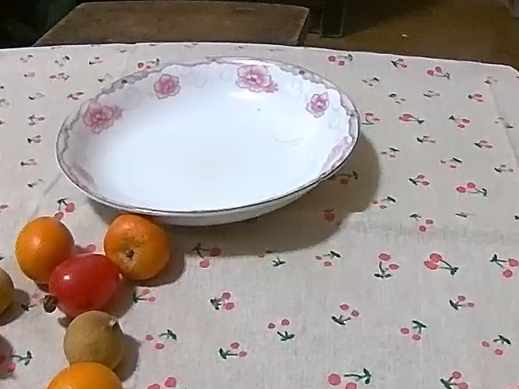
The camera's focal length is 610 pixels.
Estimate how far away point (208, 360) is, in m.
0.276
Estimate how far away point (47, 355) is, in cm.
27.2
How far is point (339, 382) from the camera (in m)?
0.269
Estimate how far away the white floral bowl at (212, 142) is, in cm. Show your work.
Actual span ≈ 18.1 cm
Edge pixels: (59, 160), (357, 123)
Span in the image = √((357 − 59)² + (160 − 123)²) = 300 px
Depth = focal length × actual span ÷ span in the image = 610 × 18.1 ÷ 300 = 36.8 cm
